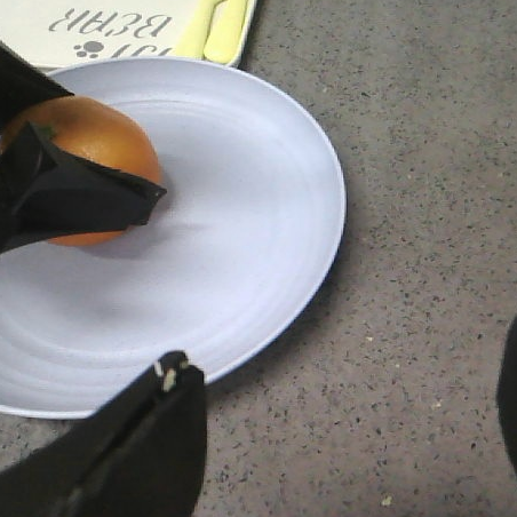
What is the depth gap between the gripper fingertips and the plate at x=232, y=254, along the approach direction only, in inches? Roughly 6.9 in
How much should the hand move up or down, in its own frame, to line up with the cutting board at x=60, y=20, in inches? 2.8 in up
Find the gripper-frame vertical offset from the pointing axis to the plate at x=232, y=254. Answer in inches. 1.7 in down
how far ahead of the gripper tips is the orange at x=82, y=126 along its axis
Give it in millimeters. Roughly 165 mm
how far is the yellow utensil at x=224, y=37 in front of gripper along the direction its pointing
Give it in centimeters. Roughly 32.4 cm
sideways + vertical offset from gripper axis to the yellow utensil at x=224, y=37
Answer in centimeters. 8.5 cm to the left, 6.0 cm up
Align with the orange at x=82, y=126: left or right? Left
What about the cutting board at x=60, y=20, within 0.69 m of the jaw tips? Yes
